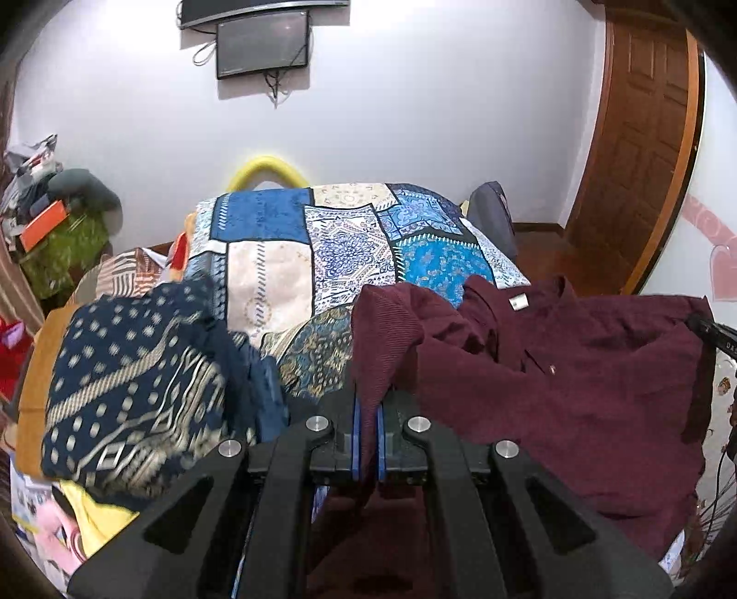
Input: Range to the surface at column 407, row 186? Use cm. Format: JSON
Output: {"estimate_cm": 71.6}
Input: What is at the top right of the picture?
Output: It is a wooden door.
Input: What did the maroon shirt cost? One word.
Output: Unknown
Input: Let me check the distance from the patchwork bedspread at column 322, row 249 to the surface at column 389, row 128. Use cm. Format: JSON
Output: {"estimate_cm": 92.1}
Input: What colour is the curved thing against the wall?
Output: The curved thing is yellow.
